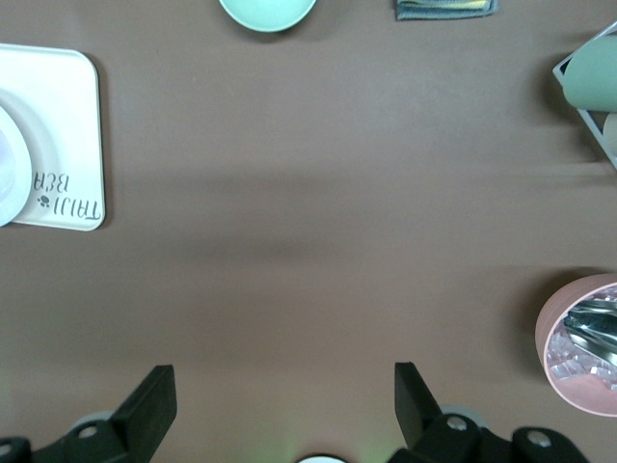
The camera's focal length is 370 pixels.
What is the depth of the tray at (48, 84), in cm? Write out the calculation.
Real size: about 26.7 cm
Opposite edges: (46, 48), (56, 227)
Apparent size = sqrt((56 - 46)^2 + (227 - 48)^2) = 179 px
Depth = focal length * real size / apparent size = 370 * 26.7 / 179 = 55.2 cm
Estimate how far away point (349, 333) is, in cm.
60.5
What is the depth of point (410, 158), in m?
0.525
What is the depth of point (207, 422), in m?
0.682
